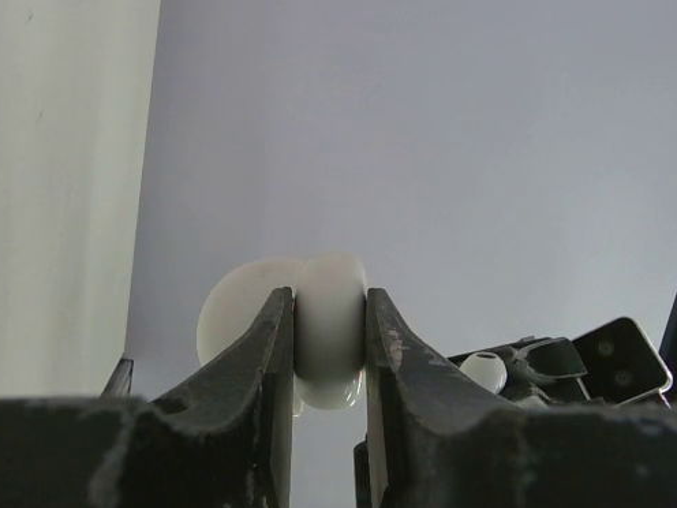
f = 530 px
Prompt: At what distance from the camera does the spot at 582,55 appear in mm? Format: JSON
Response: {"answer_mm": 790}

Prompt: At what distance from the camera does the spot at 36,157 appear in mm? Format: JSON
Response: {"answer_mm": 311}

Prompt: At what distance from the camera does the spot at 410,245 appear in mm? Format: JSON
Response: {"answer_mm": 821}

